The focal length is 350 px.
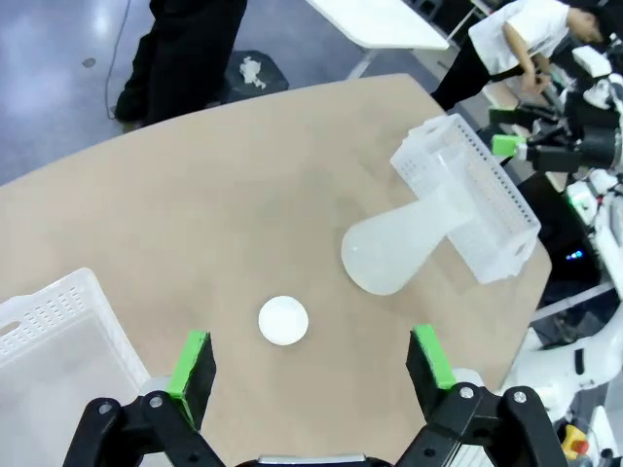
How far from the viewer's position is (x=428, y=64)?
3072 mm

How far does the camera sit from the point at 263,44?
2050 mm

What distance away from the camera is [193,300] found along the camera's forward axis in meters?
0.34

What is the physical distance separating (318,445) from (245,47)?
2.18 meters

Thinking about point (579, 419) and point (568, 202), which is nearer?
point (579, 419)

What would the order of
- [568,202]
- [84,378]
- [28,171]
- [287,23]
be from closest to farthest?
1. [84,378]
2. [28,171]
3. [568,202]
4. [287,23]

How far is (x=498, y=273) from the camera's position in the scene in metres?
0.52

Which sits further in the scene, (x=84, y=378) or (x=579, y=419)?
(x=579, y=419)

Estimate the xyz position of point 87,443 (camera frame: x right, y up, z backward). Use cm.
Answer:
(-5.9, -5.4, -7.0)

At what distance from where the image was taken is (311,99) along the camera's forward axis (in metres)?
0.57

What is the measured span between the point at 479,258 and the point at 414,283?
0.448ft

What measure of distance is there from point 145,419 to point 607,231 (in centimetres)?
210.0

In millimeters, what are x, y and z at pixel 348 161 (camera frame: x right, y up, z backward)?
(60, 122, -534)

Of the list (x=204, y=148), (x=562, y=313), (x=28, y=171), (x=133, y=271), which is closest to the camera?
(x=133, y=271)

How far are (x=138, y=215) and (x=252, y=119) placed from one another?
22.6 centimetres

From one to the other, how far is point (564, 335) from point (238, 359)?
8.955ft

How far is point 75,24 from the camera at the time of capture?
1.44m

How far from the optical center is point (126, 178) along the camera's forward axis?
362 millimetres

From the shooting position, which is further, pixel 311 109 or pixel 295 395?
pixel 311 109

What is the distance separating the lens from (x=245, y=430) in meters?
0.30

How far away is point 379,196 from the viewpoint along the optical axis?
52.9 cm

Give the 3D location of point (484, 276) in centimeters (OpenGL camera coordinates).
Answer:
(29.3, -6.0, -53.9)

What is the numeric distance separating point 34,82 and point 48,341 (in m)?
1.69
